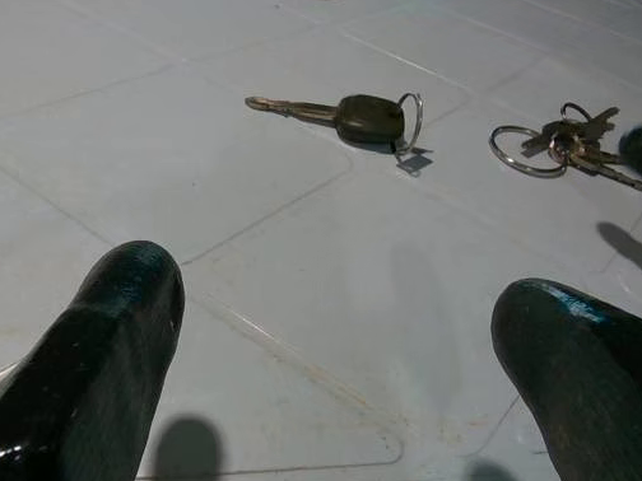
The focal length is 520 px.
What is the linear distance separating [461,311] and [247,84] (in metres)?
0.157

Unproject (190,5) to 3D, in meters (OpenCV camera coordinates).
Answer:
(-0.080, -0.143, 0.319)

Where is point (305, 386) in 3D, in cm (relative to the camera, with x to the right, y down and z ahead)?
(-0.5, 4.3, 14.9)

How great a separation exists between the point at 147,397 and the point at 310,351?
80 mm

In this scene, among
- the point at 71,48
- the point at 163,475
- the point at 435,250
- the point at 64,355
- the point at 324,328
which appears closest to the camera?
the point at 64,355

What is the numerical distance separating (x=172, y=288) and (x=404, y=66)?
255 millimetres

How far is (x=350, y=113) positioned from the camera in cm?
24.5

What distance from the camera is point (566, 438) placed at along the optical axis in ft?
0.262

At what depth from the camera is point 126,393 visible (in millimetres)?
72

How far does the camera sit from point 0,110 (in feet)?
0.694

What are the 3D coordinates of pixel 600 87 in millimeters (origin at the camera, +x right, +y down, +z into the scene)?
(181, -99, 342)

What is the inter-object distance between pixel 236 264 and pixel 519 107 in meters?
0.204

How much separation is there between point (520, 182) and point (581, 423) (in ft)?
0.604

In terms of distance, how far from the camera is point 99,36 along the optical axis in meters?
0.270

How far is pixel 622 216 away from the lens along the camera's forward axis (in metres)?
0.238

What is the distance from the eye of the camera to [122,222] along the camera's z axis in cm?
18.0

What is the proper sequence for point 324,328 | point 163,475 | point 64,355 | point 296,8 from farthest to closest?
point 296,8, point 324,328, point 163,475, point 64,355

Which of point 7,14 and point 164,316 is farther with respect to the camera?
point 7,14

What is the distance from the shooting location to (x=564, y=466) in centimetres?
8.0

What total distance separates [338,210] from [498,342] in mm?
111

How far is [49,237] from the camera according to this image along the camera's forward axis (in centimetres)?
16.9

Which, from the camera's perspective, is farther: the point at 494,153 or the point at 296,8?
the point at 296,8
